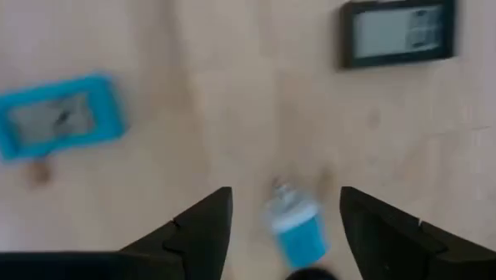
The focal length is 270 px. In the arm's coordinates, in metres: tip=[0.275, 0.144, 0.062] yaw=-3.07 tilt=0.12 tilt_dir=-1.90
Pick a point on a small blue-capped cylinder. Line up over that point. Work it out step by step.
Small blue-capped cylinder: at (296, 229)
Where the gripper would land: (272, 156)
Offset right in the image ≈ 0.011 m
Offset up in the image ≈ -0.035 m
Image right, in the arm's axes = (cos(yaw), sin(yaw)) = (cos(-3.07), sin(-3.07)) = (-0.997, -0.072)
Image up, in the arm's axes = (-sin(yaw), cos(yaw)) = (0.072, -0.997)
Move = offset right · image right + offset up · image up = 0.011 · (-0.997, -0.072) + (-0.035) · (0.072, -0.997) = (-0.013, 0.034) m
Goal = tip + move = (0.275, 0.144) + (-0.013, 0.034) = (0.262, 0.178) m
Length of the move = √((-0.013)² + 0.034²) = 0.036 m
Lined up to begin with (within 0.02 m)? 0.036 ≥ 0.02, so no
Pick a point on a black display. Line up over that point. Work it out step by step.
Black display: at (396, 33)
Where the gripper would land: (272, 156)
Offset right in the image ≈ 0.064 m
Offset up in the image ≈ 0.070 m
Image right, in the arm's axes = (cos(yaw), sin(yaw)) = (cos(-3.07), sin(-3.07)) = (-0.997, -0.072)
Image up, in the arm's axes = (-sin(yaw), cos(yaw)) = (0.072, -0.997)
Move = offset right · image right + offset up · image up = 0.064 · (-0.997, -0.072) + 0.070 · (0.072, -0.997) = (-0.059, -0.074) m
Goal = tip + move = (0.275, 0.144) + (-0.059, -0.074) = (0.216, 0.070) m
Length of the move = √((-0.059)² + (-0.074)²) = 0.095 m
Lined up to begin with (within 0.02 m)? 0.095 ≥ 0.02, so no
